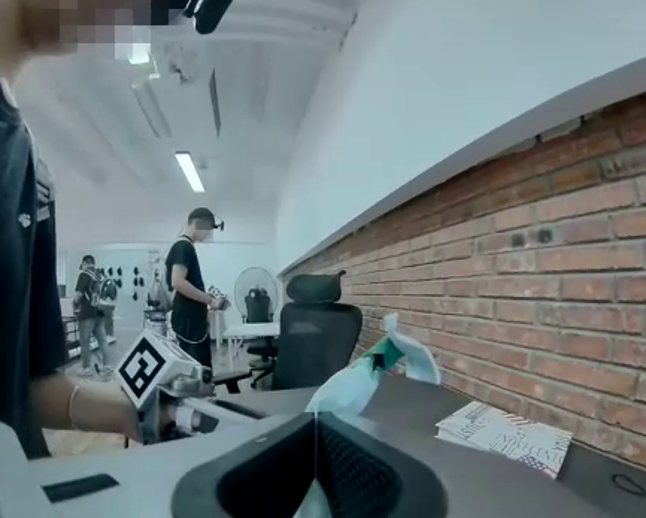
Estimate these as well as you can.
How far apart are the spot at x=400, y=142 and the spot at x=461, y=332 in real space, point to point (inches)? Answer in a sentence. distance from the spot at x=400, y=142 to the spot at x=461, y=332 is roughly 26.4 inches
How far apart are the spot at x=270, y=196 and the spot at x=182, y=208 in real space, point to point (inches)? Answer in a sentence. distance from the spot at x=270, y=196 to the spot at x=182, y=208 is roughly 74.7 inches
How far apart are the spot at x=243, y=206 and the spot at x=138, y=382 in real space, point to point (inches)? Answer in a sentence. distance from the spot at x=243, y=206 to the spot at x=138, y=382 is roughly 192.9 inches
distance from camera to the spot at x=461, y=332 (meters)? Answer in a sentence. In camera coordinates, the spot at x=461, y=332 has a depth of 0.605 meters.
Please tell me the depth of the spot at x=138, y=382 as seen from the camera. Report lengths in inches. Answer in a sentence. In camera coordinates, the spot at x=138, y=382 has a depth of 6.5 inches.
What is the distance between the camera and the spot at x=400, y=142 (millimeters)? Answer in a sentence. In camera coordinates, the spot at x=400, y=142 has a depth of 764 millimeters.
